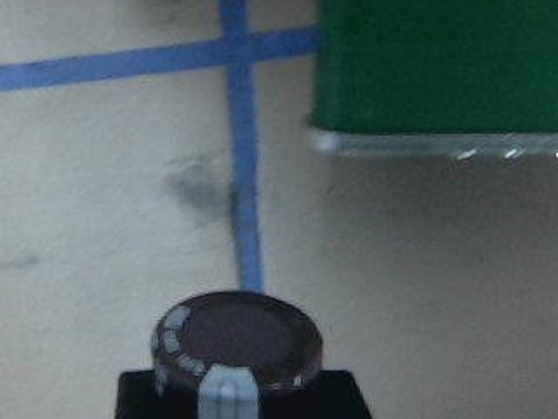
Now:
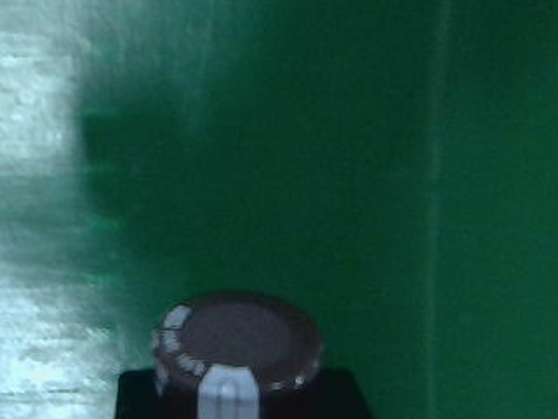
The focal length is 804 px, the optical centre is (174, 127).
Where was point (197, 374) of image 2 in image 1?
moved
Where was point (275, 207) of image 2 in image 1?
out of view
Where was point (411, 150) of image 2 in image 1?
out of view
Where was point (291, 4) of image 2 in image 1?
out of view
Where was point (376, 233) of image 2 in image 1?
out of view
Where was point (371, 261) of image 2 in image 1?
out of view
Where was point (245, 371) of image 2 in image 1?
moved
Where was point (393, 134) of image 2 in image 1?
out of view
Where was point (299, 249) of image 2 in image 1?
out of view
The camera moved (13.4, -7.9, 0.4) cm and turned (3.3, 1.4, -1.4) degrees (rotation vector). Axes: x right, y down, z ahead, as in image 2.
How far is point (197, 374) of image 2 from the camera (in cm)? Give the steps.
Same point in image 1: it moved, so can't triangulate
Depth by eye ≈ 13.3 cm
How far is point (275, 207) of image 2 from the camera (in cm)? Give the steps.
Same point in image 1: out of view, so can't triangulate
Depth by eye ≈ 20.2 cm
